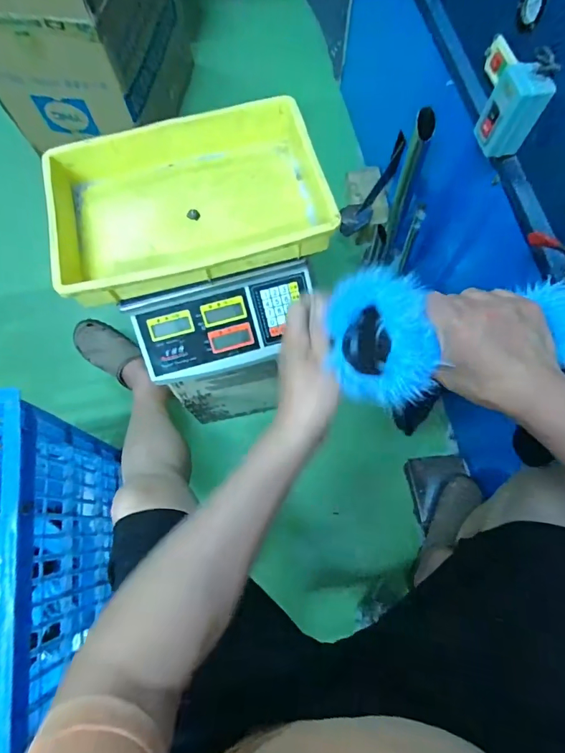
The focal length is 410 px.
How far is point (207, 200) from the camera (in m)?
0.539
